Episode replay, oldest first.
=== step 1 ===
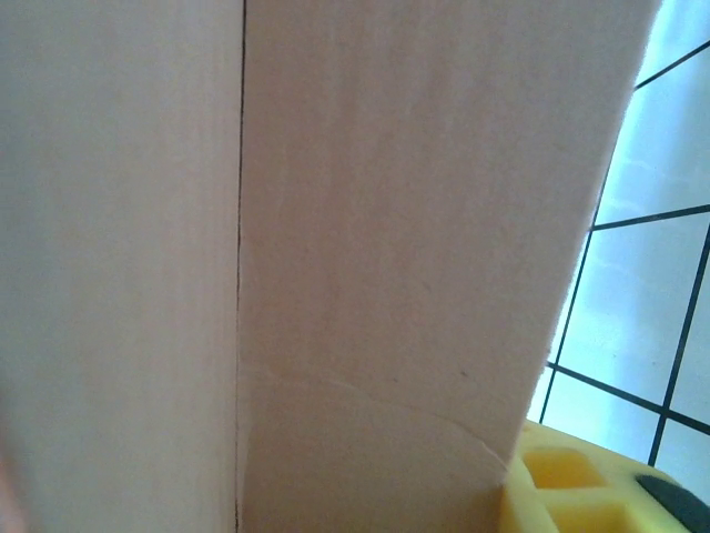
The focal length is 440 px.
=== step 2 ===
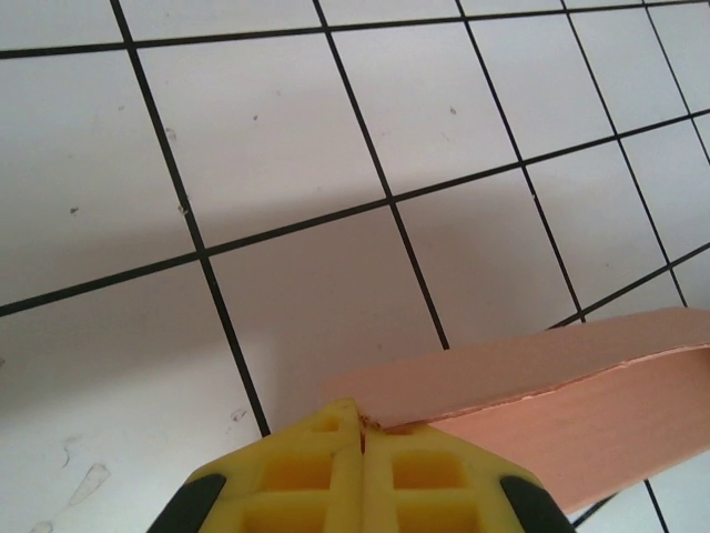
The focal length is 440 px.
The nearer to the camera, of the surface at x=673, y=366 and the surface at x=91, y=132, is the surface at x=673, y=366.
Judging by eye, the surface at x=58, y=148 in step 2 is 18 cm from the camera.
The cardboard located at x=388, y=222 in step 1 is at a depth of 6 cm.
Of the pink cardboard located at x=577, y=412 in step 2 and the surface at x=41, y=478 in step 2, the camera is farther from the surface at x=41, y=478 in step 2.
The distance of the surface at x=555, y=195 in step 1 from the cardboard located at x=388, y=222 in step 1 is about 2 cm.
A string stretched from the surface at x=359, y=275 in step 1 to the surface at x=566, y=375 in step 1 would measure 28 cm.
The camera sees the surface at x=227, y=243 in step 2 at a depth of 20 cm.
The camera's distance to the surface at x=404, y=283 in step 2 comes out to 23 cm.
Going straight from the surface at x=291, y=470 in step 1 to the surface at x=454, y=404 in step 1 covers 3 cm.
